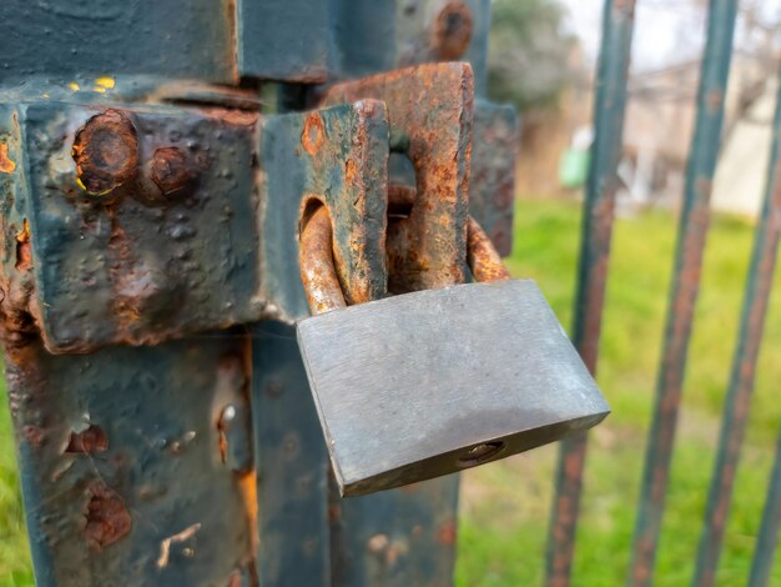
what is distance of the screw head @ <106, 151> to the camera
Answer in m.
0.142 m
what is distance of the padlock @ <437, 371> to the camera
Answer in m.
0.142 m
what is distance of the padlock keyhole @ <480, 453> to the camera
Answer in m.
0.142 m
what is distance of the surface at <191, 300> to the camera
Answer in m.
0.159 m
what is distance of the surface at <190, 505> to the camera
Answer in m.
0.176 m
